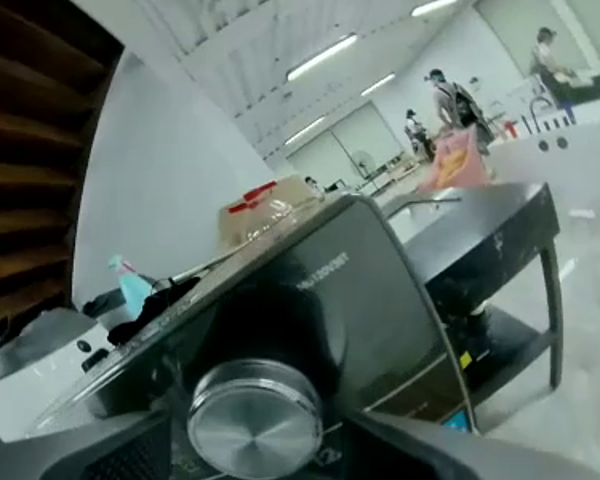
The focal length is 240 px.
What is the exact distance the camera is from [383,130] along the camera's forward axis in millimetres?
6240

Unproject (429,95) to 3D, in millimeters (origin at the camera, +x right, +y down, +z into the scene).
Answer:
(3308, -3704, 5691)

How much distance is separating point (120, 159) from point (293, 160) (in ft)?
16.20

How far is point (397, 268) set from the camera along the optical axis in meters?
0.11

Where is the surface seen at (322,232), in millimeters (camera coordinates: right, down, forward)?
(10, -3, 106)

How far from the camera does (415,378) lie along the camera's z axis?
0.11 m

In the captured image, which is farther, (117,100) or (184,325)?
(117,100)

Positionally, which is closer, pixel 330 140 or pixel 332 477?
pixel 332 477

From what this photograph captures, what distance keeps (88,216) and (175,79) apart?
1229 millimetres

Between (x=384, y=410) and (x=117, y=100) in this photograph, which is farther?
(x=117, y=100)

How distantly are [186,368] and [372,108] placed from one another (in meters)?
7.20

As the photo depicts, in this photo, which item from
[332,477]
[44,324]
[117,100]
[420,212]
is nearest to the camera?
[332,477]

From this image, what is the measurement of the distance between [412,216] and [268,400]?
1.12 metres

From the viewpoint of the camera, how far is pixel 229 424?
82 millimetres

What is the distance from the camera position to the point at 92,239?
4.467 ft

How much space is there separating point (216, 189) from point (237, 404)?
1.60 meters

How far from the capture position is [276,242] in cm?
10.8

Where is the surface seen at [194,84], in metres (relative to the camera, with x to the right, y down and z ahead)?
(-0.870, -1.445, 1.928)

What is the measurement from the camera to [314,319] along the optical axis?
105 millimetres

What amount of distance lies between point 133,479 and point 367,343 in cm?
10.8

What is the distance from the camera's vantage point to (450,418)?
0.11 meters

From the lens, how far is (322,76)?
164.00 inches

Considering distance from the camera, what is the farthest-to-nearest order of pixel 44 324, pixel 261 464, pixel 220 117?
1. pixel 220 117
2. pixel 44 324
3. pixel 261 464
